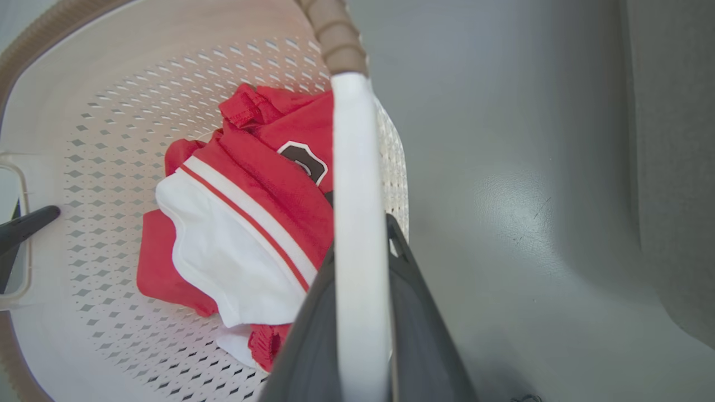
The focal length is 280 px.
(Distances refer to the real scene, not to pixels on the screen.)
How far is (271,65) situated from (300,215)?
94 mm

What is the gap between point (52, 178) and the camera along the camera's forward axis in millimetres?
179

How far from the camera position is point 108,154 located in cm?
20.1

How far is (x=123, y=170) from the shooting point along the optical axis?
0.212 m

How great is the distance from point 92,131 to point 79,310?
0.132 metres

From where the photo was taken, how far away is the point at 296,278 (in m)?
0.148

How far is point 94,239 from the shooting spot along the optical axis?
0.669 ft

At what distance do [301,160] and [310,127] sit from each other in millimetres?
21

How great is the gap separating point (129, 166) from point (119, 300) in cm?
10.7

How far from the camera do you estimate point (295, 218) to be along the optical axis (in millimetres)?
159

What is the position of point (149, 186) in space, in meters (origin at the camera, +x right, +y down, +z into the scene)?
(-0.176, -0.012, 0.228)

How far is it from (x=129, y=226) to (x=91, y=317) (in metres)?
0.072

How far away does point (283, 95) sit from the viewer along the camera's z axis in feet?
0.575

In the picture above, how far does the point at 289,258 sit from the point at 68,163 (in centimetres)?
18.1

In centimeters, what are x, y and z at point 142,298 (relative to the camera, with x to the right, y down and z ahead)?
(-17.5, 8.0, 21.7)

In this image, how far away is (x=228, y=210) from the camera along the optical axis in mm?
159

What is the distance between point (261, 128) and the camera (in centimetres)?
17.6

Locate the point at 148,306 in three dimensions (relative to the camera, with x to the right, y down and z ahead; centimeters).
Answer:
(-17.0, 8.7, 21.8)
